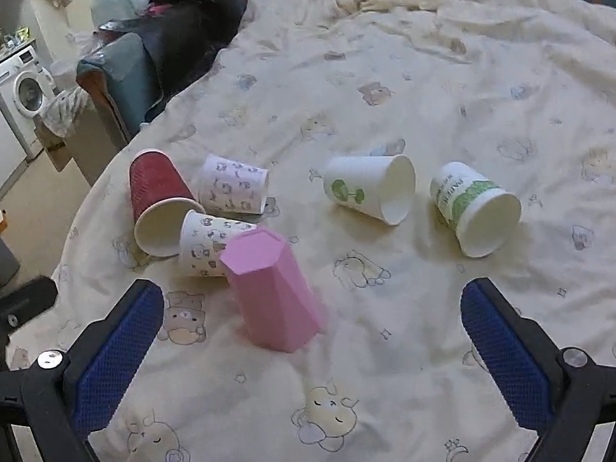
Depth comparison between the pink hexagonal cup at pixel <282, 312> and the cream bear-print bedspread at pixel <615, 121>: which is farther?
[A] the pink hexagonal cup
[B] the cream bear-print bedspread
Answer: [B] the cream bear-print bedspread
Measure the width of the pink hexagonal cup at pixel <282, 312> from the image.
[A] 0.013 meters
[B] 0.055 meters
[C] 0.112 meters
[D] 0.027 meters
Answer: [B] 0.055 meters
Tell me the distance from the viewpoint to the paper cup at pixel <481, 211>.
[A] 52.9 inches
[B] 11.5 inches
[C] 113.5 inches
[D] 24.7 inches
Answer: [B] 11.5 inches
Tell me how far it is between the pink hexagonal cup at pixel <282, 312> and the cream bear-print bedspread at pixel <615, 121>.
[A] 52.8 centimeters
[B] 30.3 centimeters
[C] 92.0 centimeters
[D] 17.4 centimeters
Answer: [A] 52.8 centimeters
